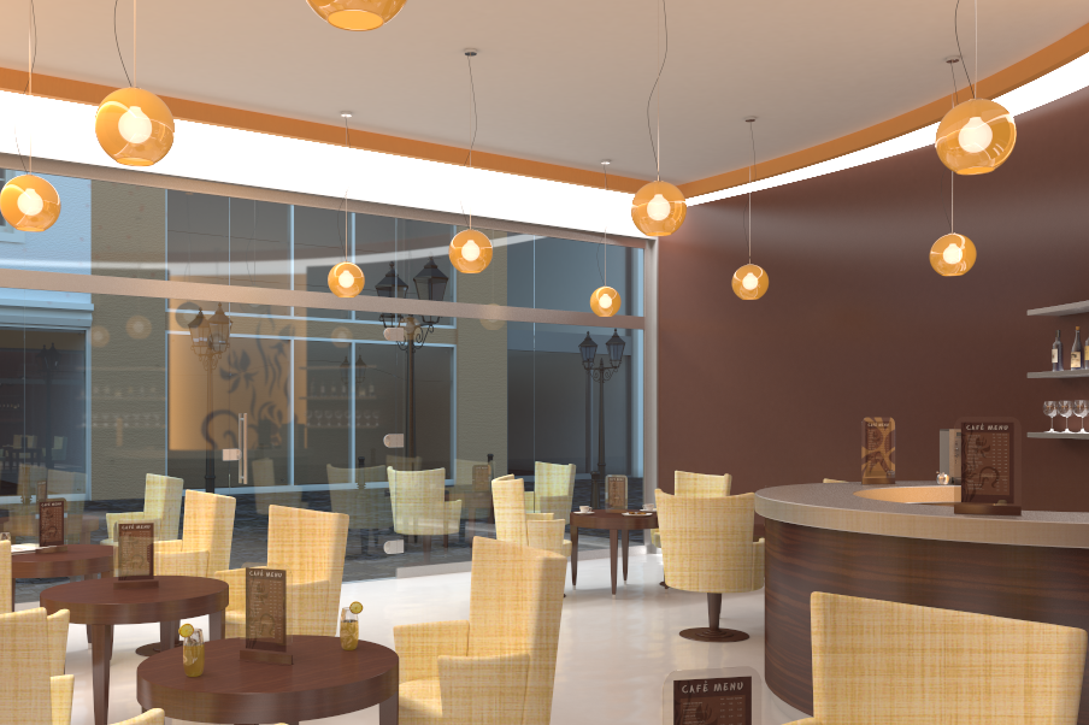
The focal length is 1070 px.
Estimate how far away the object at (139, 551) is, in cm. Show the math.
Opposite edges: (134, 522), (136, 588)
Real size: about 31.9 cm
Apparent size = sqrt((136 - 134)^2 + (588 - 522)^2) = 66 px
Distance from the camera = focal length * real size / apparent size = 1070 * 31.9 / 66 = 517.2 cm
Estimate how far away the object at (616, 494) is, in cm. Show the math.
Opposite edges: (616, 474), (616, 510)
Real size: about 31.3 cm
Apparent size = 510 - 474 = 36 px
Distance from the camera = focal length * real size / apparent size = 1070 * 31.3 / 36 = 930.3 cm
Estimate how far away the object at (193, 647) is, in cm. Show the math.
Opposite edges: (187, 623), (193, 677)
Real size: about 17.6 cm
Apparent size = sqrt((193 - 187)^2 + (677 - 623)^2) = 54 px
Distance from the camera = focal length * real size / apparent size = 1070 * 17.6 / 54 = 348.7 cm
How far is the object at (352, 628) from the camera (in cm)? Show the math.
Opposite edges: (352, 601), (346, 650)
Real size: about 17.8 cm
Apparent size = sqrt((352 - 346)^2 + (650 - 601)^2) = 49 px
Distance from the camera = focal length * real size / apparent size = 1070 * 17.8 / 49 = 388.7 cm
